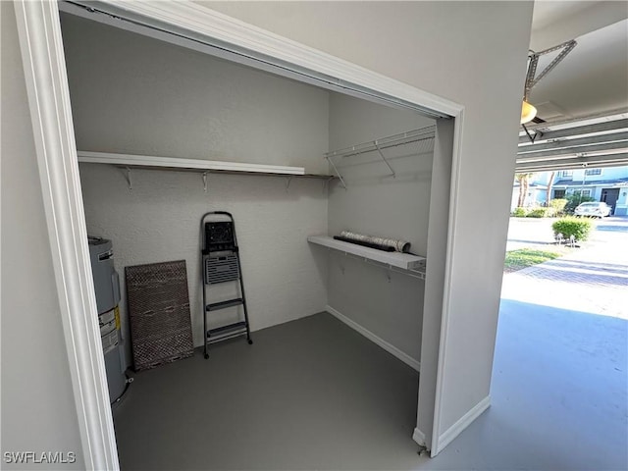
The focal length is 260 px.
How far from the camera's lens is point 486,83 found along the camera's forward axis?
143 centimetres

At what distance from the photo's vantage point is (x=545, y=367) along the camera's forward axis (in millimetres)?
2447

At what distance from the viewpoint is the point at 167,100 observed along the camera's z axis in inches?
90.6

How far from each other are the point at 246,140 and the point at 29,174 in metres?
2.36

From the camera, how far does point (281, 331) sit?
3.01 m

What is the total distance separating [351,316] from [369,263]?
772mm

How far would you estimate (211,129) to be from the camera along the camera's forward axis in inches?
99.0

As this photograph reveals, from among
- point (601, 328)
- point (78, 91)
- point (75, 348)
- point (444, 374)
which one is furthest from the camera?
point (601, 328)

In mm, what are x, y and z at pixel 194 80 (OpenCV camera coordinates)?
(-1115, -1445, 2395)

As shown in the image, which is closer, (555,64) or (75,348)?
(75,348)

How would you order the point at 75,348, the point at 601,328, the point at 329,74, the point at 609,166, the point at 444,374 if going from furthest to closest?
the point at 609,166, the point at 601,328, the point at 444,374, the point at 329,74, the point at 75,348

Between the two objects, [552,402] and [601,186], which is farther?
[601,186]

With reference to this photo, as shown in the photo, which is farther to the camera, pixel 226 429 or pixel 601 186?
pixel 601 186

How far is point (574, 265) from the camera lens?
17.9 feet

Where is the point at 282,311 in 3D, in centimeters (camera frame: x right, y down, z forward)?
(-40, 94, 318)

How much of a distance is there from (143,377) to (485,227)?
2946mm

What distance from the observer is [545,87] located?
283 cm

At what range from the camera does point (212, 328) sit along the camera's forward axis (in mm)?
2770

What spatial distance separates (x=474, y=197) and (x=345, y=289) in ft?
6.55

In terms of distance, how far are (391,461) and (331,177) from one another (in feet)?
8.33

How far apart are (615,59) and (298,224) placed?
130 inches

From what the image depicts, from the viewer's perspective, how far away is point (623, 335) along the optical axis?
296 cm

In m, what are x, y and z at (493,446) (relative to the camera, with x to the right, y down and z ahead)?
(1.15, 1.35, 1.64)
